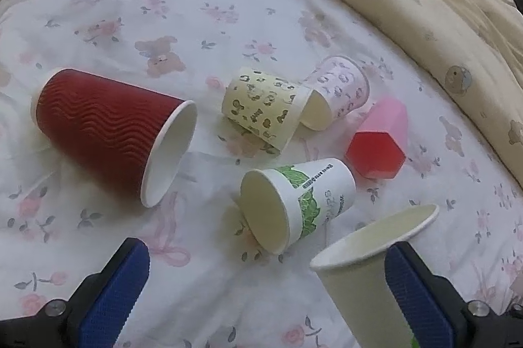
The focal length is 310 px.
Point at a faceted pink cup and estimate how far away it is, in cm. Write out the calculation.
Pixel: (375, 151)
Endpoints: (359, 127), (405, 150)
Span in the image = sqrt((405 - 359)^2 + (150 - 127)^2) = 51 px
Real span ≈ 5.3 cm
Depth = focal length * real span / span in the image = 310 * 5.3 / 51 = 32.2 cm
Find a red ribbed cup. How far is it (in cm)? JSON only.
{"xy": [128, 133], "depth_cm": 18.6}
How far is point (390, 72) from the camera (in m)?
0.434
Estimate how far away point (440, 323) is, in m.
0.065
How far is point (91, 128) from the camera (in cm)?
18.9
